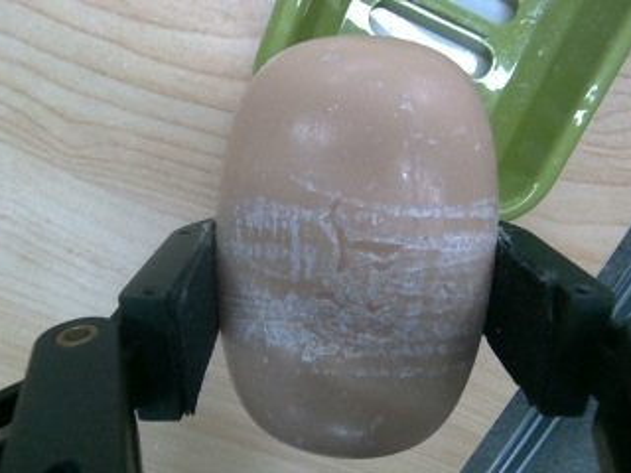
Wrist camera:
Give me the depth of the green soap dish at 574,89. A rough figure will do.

12 cm.

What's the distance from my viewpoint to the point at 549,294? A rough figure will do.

7 cm.

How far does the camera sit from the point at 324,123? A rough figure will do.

7 cm.

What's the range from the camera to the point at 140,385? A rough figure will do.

7 cm.

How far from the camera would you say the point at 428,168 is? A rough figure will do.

7 cm.

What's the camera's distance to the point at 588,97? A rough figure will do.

12 cm.

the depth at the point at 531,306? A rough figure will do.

7 cm.

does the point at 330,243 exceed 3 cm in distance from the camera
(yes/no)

Yes.

